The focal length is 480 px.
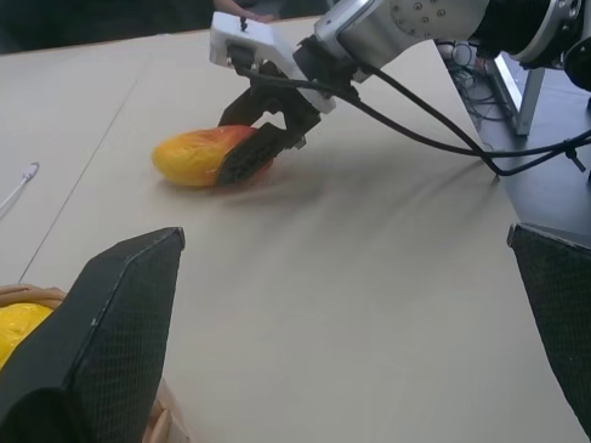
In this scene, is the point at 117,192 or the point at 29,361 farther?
the point at 117,192

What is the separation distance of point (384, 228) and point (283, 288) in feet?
0.309

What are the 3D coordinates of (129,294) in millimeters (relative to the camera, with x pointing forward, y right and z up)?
(72, -25, -11)

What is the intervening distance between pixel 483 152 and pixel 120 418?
15.91 inches

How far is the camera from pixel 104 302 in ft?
0.217

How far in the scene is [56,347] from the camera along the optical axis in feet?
0.197

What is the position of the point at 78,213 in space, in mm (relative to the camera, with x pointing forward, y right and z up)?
(454, -207, 8)

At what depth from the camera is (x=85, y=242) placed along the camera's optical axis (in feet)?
1.383

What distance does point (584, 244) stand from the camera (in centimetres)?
8.1

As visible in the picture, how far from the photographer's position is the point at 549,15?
326 millimetres

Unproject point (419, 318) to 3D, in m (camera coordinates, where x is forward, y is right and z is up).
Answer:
(0.317, 0.081, -0.064)

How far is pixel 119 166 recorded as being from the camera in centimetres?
50.0

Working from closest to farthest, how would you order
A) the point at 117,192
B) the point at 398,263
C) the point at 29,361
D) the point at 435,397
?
the point at 29,361, the point at 435,397, the point at 398,263, the point at 117,192

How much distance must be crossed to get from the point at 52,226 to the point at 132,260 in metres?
0.420

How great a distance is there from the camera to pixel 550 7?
0.325 meters

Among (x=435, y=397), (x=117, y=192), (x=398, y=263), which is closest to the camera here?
(x=435, y=397)

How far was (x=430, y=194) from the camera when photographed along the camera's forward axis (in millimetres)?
399

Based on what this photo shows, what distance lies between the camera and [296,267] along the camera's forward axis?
0.361 meters

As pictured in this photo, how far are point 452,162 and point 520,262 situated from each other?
34.3 centimetres

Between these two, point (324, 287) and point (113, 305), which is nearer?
point (113, 305)

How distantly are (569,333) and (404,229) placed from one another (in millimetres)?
296

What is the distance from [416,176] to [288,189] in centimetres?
11.3

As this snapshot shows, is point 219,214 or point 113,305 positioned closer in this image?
point 113,305
